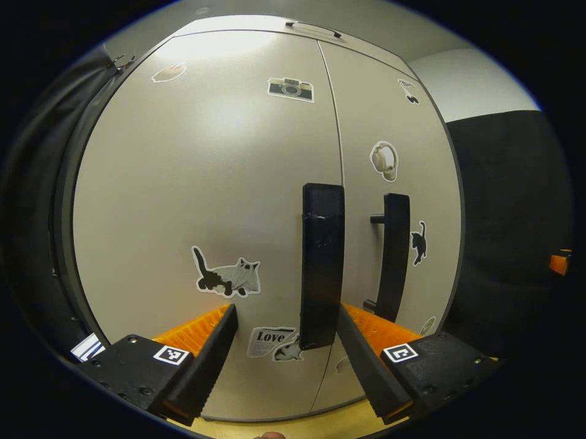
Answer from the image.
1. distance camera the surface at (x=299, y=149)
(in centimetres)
15.3 centimetres
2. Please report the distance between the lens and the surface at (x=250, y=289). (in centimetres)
14.1 centimetres
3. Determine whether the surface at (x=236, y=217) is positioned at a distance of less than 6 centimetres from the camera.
nope
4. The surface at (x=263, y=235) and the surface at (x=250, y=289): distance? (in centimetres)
5.1 centimetres
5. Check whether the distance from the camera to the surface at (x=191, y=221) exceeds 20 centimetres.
nope
